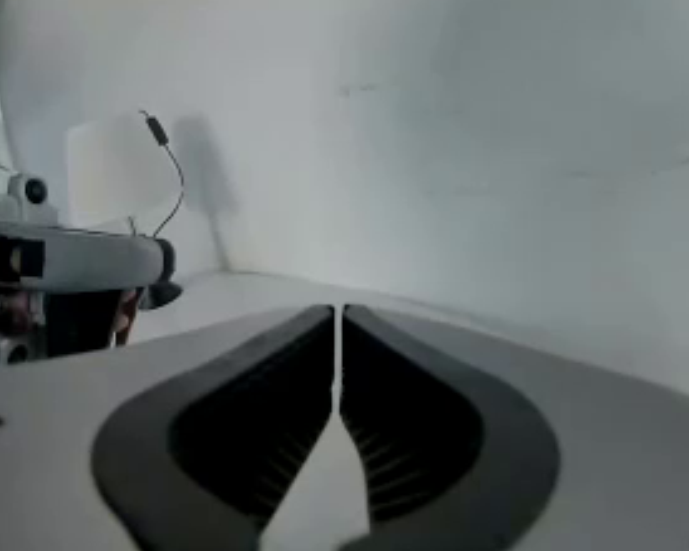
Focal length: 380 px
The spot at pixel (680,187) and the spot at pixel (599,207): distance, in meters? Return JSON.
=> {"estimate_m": 0.087}
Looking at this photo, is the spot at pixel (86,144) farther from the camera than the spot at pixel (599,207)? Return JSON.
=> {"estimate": true}
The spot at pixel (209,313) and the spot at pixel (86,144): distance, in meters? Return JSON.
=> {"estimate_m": 0.361}
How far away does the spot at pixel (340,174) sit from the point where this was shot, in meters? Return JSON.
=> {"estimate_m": 0.545}
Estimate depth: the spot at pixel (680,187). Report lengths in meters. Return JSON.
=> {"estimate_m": 0.311}
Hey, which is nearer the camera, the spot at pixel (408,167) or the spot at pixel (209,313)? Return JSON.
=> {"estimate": "spot at pixel (408,167)"}
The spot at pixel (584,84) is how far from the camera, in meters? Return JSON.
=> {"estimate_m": 0.309}
